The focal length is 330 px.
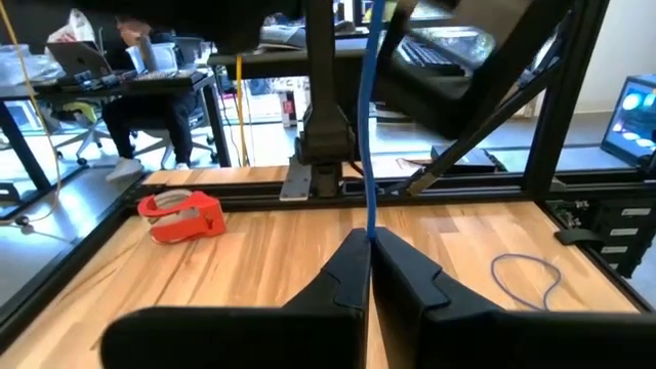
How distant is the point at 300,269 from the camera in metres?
0.469

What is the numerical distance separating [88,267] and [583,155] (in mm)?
3010

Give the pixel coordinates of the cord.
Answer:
(369, 228)

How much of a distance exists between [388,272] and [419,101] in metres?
0.044

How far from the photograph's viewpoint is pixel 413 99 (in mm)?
87

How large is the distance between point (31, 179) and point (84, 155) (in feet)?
1.795

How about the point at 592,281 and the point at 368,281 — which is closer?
the point at 368,281

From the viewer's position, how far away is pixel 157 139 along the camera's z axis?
2.916 metres

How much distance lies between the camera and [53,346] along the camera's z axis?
0.378m

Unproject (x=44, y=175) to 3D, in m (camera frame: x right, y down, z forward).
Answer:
(-2.214, -0.095, 2.538)

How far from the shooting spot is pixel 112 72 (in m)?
1.943

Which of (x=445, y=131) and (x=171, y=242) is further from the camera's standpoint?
(x=171, y=242)

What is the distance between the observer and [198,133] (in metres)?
2.916

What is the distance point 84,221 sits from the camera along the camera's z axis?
2.169m

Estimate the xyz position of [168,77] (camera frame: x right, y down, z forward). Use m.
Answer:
(-0.862, -0.587, 1.750)

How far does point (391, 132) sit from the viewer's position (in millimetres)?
3034

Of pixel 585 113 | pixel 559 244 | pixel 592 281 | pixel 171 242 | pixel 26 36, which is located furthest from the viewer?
pixel 585 113

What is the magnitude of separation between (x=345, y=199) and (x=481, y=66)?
0.521m
